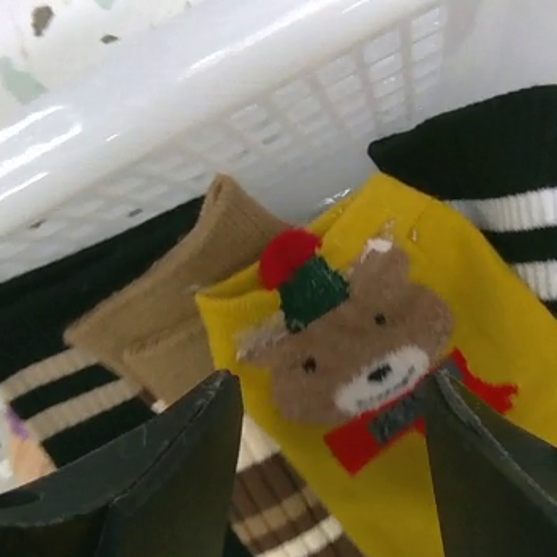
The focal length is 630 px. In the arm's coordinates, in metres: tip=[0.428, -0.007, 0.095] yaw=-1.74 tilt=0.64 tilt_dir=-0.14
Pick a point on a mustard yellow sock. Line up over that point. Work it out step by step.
Mustard yellow sock: pixel (356, 303)
Going straight down, the gripper lands at: (330, 379)
Gap right in the picture ~ 0.006 m
Gap up in the picture ~ 0.016 m
Picture right, in the arm's axes = (cos(yaw), sin(yaw)) = (cos(-1.74), sin(-1.74)) = (-0.168, -0.986)
Picture up, in the arm's axes = (-sin(yaw), cos(yaw)) = (0.986, -0.168)
Move = gap right * picture right + gap up * picture up = 0.006 * (-0.168, -0.986) + 0.016 * (0.986, -0.168) = (0.015, -0.009) m
Goal = tip + move = (0.428, -0.007) + (0.015, -0.009) = (0.443, -0.016) m
Distance to move = sqrt(0.015**2 + (-0.009)**2) = 0.017 m
Already lined up (within 0.02 m)? 0.017 < 0.02, so yes
